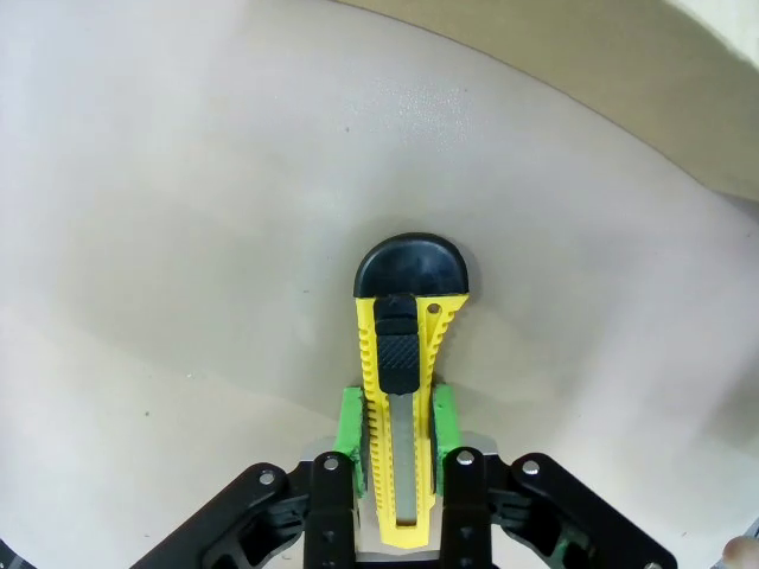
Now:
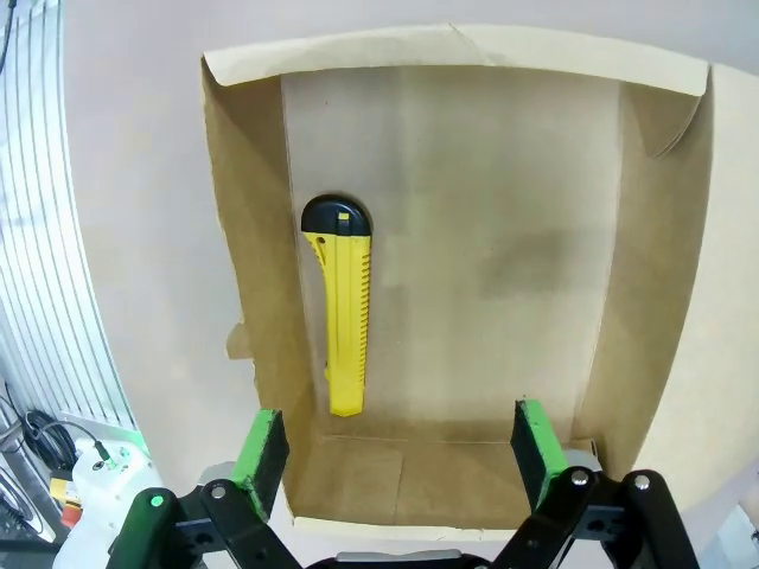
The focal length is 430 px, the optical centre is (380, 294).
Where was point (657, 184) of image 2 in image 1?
out of view
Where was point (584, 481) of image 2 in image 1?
on the gripper
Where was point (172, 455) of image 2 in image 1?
out of view
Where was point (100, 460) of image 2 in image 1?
out of view
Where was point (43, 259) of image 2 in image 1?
out of view
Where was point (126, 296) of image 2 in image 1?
out of view
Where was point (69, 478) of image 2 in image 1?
out of view
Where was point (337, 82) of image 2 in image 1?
out of view
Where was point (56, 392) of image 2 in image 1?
out of view
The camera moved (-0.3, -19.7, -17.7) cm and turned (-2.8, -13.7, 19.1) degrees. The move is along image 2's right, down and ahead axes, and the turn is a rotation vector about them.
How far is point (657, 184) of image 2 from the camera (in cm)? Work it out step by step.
In image 1: out of view, so can't triangulate
Depth by eye ≈ 16.0 cm
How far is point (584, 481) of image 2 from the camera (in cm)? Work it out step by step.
In image 1: it moves with the camera, so can't triangulate
Depth by eye ≈ 8.9 cm
